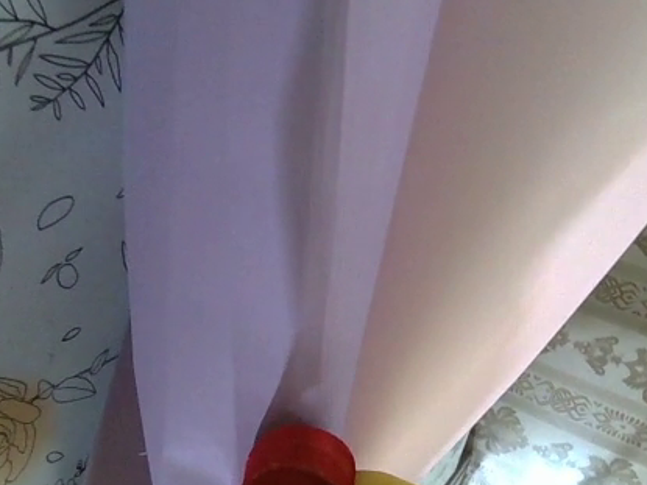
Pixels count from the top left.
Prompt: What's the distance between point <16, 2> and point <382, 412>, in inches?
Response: It comes to 3.4 inches.

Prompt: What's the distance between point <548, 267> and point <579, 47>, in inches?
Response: It comes to 1.4 inches.

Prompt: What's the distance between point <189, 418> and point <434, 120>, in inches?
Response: It comes to 2.5 inches.

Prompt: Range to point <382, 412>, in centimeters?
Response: It's roughly 10.4 centimeters from the lens.

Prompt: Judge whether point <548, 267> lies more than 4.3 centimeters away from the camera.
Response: Yes

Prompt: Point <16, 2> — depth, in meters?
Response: Close to 0.095 meters.

